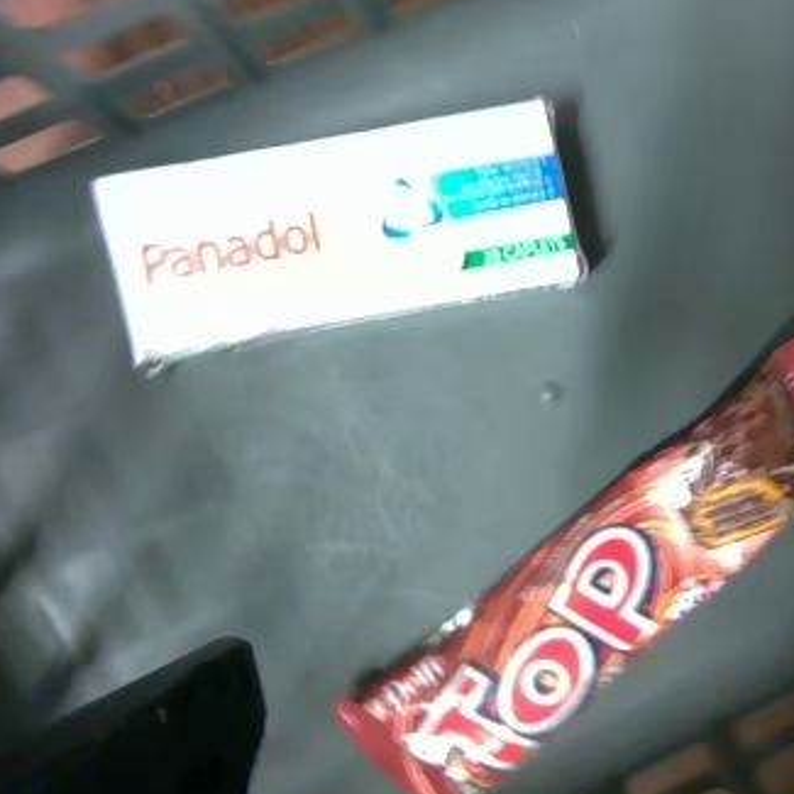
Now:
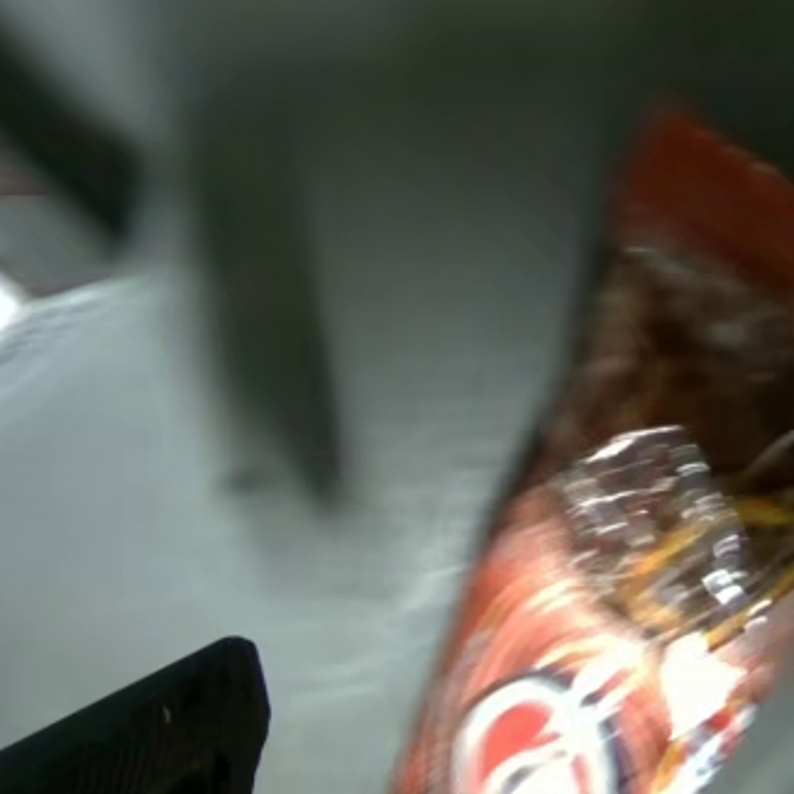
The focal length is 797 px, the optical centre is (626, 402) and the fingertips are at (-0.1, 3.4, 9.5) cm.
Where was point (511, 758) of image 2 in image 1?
[603, 561]
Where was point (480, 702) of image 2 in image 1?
[602, 530]
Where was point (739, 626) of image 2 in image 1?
[732, 540]
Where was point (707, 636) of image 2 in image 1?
[718, 540]
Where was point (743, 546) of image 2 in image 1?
[754, 502]
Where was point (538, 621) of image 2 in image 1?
[649, 506]
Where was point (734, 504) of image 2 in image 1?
[761, 480]
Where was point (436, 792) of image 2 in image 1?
[556, 565]
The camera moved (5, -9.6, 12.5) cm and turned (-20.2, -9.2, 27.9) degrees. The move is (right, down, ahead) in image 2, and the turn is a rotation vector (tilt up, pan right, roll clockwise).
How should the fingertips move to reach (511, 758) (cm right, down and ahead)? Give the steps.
Same point in image 1: (603, 561)
Lens distortion: small
Without the rotation = (603, 561) rotated by (20.2, 9.2, -27.9) degrees = (737, 249)
Disparity in y = 249 − 758 = -509 px
Pixels from centre = 249 − 402 = -153 px
Depth = (focal length × move down − pixels from centre × move ahead) ÷ disparity = (797 × (-9.6) − (-153) × 12.5) ÷ (-509) = (-7651.2 − (-1912.5)) ÷ (-509) = -5738.7 ÷ (-509) = 11.3 cm
Right of the camera = (x − centre x) × depth ÷ focal length = (511 − 626) × 11.3 ÷ 797 = -1.6 cm
Down from the camera = (y − centre y) × depth ÷ focal length = (758 − 402) × 11.3 ÷ 797 = 5.0 cm
Offset = (right, down, depth) − fingertips = (-1.6, 5.0, 11.3) − (-0.1, 3.4, 9.5) = (-1.5, 1.6, 1.8) cm
Would the fingertips close on that exact spot? no
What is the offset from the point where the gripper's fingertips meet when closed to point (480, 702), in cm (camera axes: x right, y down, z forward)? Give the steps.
Same point in image 1: (602, 530)
Lens distortion: small
Without the rotation = (602, 530) rotated by (20.2, 9.2, -27.9) degrees = (722, 221)
Disparity in y = 221 − 702 = -481 px
Pixels from centre = 221 − 402 = -181 px
Depth = (focal length × move down − pixels from centre × move ahead) ÷ disparity = (797 × (-9.6) − (-181) × 12.5) ÷ (-481) = (-7651.2 − (-2262.5)) ÷ (-481) = -5388.7 ÷ (-481) = 11.2 cm
Right of the camera = (x − centre x) × depth ÷ focal length = (480 − 626) × 11.2 ÷ 797 = -2.1 cm
Down from the camera = (y − centre y) × depth ÷ focal length = (702 − 402) × 11.2 ÷ 797 = 4.2 cm
Offset = (right, down, depth) − fingertips = (-2.1, 4.2, 11.2) − (-0.1, 3.4, 9.5) = (-2.0, 0.8, 1.7) cm
Would the fingertips close on that exact spot? maybe
